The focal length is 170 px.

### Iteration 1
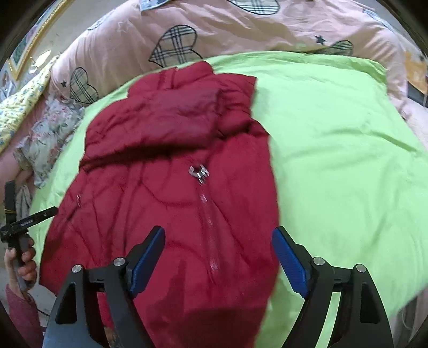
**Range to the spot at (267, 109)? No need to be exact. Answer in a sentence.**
The depth of the spot at (267, 109) is 30 cm.


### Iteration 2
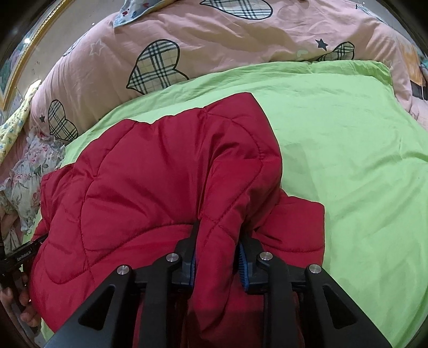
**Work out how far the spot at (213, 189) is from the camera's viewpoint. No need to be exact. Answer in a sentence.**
The camera is separated from the spot at (213, 189) by 10 cm.

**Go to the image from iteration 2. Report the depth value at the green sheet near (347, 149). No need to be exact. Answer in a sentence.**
The distance from the camera to the green sheet near (347, 149) is 17 cm.

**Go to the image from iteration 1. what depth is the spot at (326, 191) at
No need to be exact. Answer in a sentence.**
The spot at (326, 191) appears at a camera distance of 18 cm.

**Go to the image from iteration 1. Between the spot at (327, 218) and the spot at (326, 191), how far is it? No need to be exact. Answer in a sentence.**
The straight-line distance between the spot at (326, 191) and the spot at (327, 218) is 4 cm.

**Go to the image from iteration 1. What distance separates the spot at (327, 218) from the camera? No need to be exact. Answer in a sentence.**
Relative to the camera, the spot at (327, 218) sits at a depth of 16 cm.

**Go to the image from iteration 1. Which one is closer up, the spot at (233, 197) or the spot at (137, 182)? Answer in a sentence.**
From the camera's viewpoint, the closer of the spot at (233, 197) and the spot at (137, 182) is the spot at (233, 197).

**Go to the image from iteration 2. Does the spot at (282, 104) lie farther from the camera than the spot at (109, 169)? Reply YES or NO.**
YES.

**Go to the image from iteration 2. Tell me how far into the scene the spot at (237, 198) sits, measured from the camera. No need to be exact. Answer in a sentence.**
The depth at the spot at (237, 198) is 10 cm.

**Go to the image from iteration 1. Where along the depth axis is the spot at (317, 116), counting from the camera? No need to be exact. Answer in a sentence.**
The spot at (317, 116) is at a depth of 26 cm.

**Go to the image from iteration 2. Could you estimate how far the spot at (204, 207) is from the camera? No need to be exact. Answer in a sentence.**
The picture puts the spot at (204, 207) at a depth of 10 cm.

